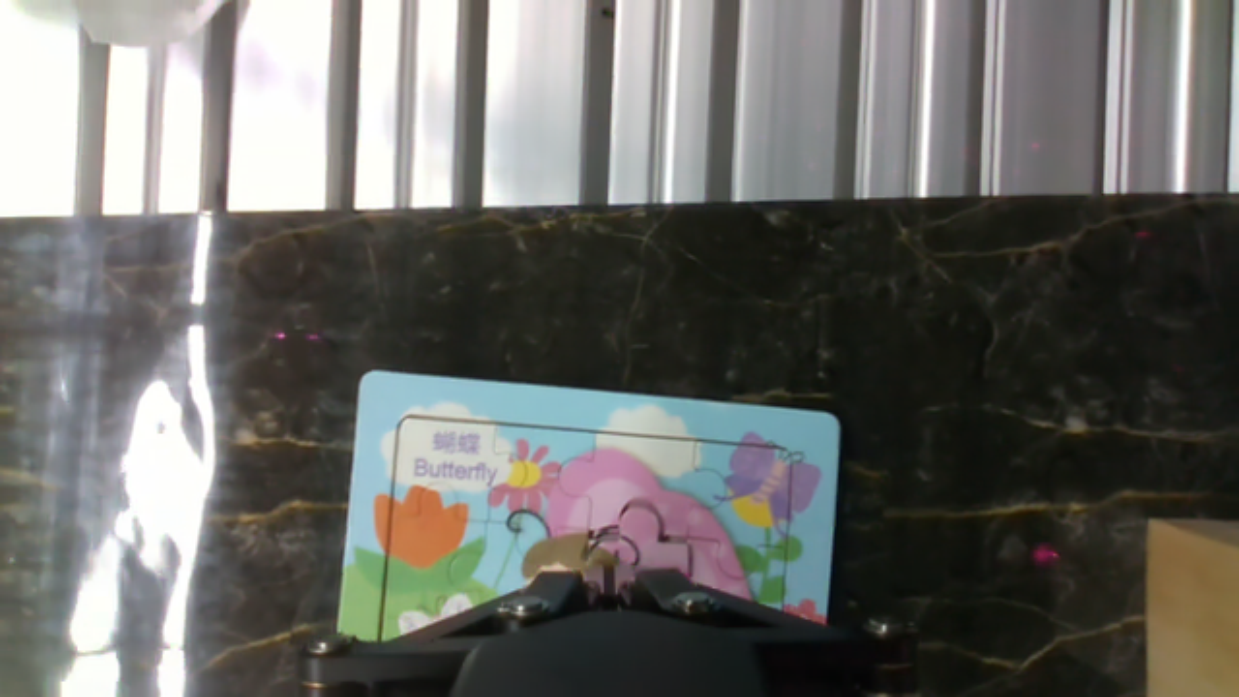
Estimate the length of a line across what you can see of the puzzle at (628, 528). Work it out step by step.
Actual span ≈ 14.7 cm
Edge pixels: (351, 504), (831, 546)
Span in the image = √((831 − 351)² + (546 − 504)²) = 482 px
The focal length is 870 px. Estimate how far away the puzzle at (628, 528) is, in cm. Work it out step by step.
Distance = focal length × actual span / span in the image = 870 × 14.7 / 482 = 26.5 cm
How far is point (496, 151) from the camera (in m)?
0.27
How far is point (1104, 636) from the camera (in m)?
0.27
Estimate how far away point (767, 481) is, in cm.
26.7
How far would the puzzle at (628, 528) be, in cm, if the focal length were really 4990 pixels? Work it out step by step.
Distance = focal length × actual span / span in the image = 4990 × 14.7 / 482 = 152.2 cm
